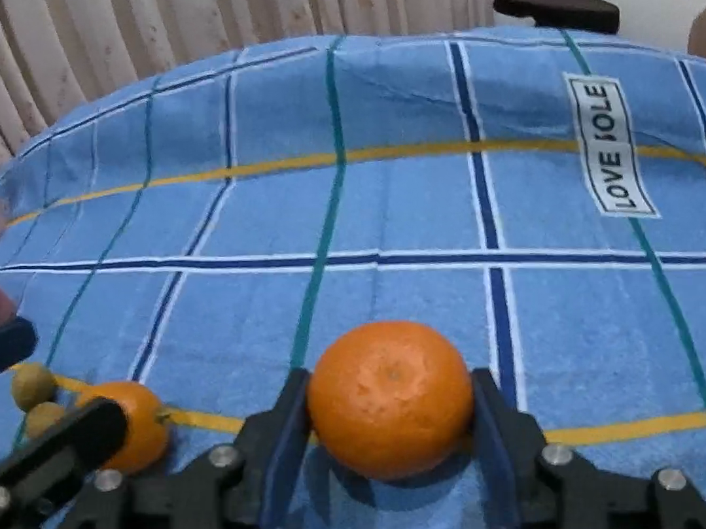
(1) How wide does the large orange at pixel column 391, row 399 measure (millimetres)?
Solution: About 45 millimetres across.
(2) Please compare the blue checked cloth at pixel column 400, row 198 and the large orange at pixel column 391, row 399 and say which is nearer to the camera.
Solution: Should be the large orange.
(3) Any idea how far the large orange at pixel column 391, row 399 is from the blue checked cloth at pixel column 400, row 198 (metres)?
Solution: 0.12 metres
